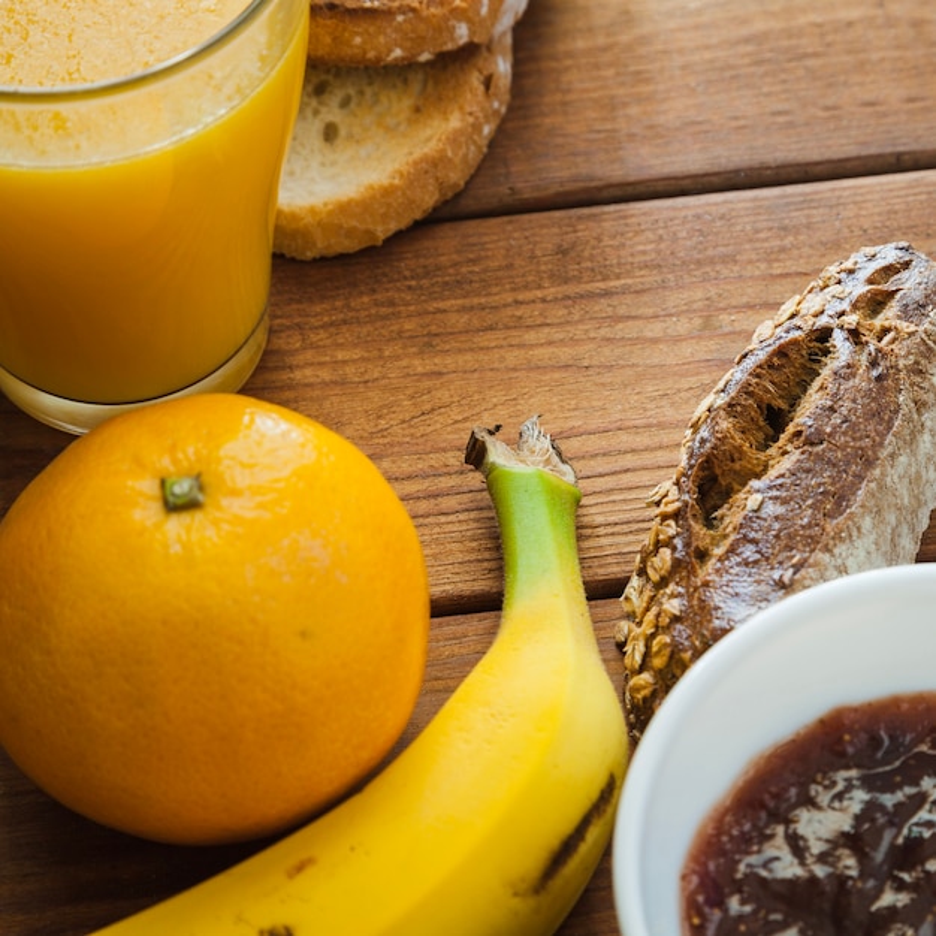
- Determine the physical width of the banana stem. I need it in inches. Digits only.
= 0.6
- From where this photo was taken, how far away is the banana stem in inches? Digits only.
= 15.4
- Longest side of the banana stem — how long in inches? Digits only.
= 1.2
